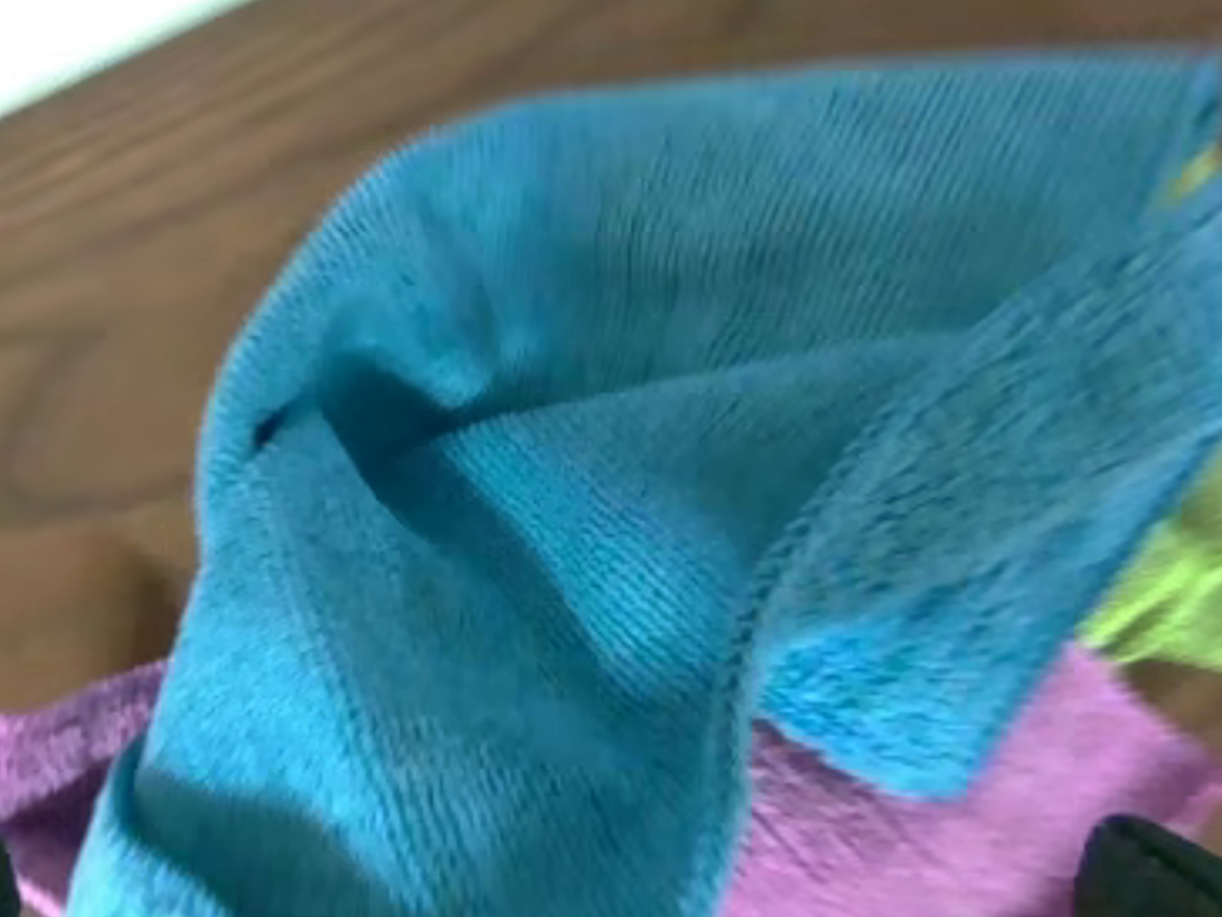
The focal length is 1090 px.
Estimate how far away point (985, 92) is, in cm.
17.4
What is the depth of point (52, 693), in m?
0.256
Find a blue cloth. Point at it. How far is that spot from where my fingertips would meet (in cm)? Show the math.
Where the fingertips would meet: pixel (524, 909), depth ≈ 9.5 cm
Blue cloth: pixel (743, 377), depth ≈ 16.9 cm
Ahead = object depth - fingertip depth = 16.9 - 9.5 = 7.4 cm
Right of the fingertips ≈ 3.4 cm
Down from the fingertips ≈ -5.5 cm
Distance = √(ahead² + right² + down²) = √(7.4² + 3.4² + (-5.5)²) = 9.8 cm
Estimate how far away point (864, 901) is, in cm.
17.3
